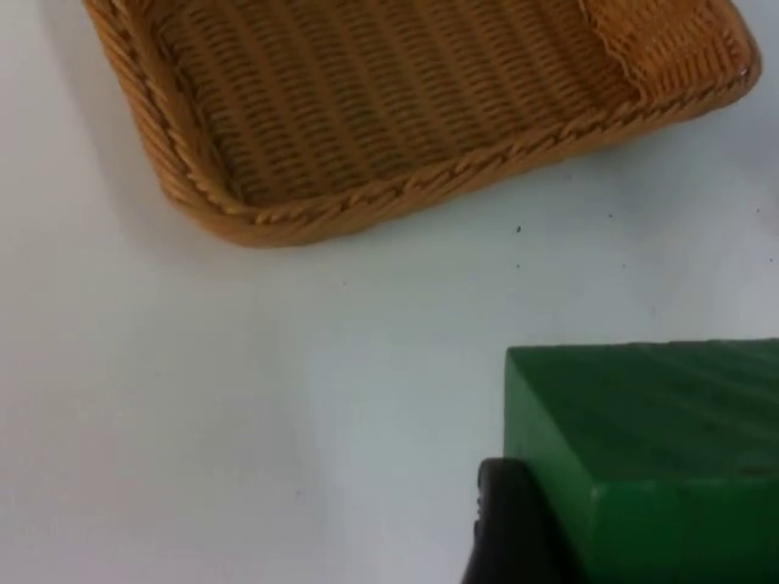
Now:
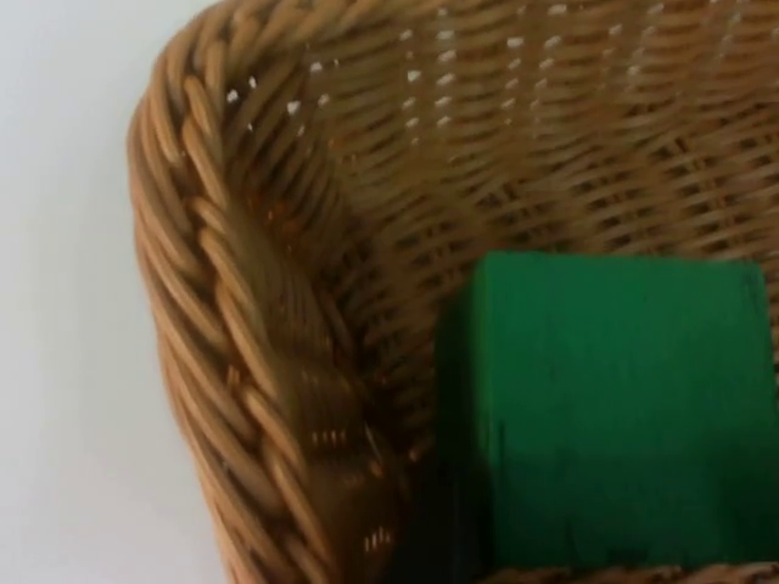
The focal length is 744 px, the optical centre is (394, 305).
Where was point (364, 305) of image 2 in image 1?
[174, 37]
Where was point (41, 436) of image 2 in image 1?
[18, 98]
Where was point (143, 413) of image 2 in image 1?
[67, 91]
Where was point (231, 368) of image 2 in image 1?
out of view
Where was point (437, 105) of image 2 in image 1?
out of view
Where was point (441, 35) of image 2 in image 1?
out of view
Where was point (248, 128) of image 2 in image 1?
out of view
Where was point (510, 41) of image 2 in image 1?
out of view
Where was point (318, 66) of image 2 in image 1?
out of view
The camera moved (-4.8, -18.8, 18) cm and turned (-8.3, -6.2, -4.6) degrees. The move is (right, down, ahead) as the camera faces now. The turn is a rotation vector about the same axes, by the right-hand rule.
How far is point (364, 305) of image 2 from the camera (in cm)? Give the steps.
In image 1: (174, 37)
Lens distortion: small
Without the rotation = (174, 37) rotated by (8.3, 6.2, 4.6) degrees = (275, -98)
Parallax in y = -98 − 305 = -403 px
Pixels from centre = -98 − 305 = -403 px
Depth = (focal length × move down − pixels from centre × move ahead) / parallax = (744 × (-18.8) − (-403) × 18) / (-403) = (-13987.2 − (-7254)) / (-403) = -6733.2 / (-403) = 16.7 cm
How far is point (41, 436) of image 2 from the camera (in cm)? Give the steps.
In image 1: (18, 98)
Lens distortion: small
Without the rotation = (18, 98) rotated by (8.3, 6.2, 4.6) degrees = (119, -38)
Parallax in y = -38 − 436 = -474 px
Pixels from centre = -38 − 305 = -343 px
Depth = (focal length × move down − pixels from centre × move ahead) / parallax = (744 × (-18.8) − (-343) × 18) / (-474) = (-13987.2 − (-6174)) / (-474) = -7813.2 / (-474) = 16.5 cm
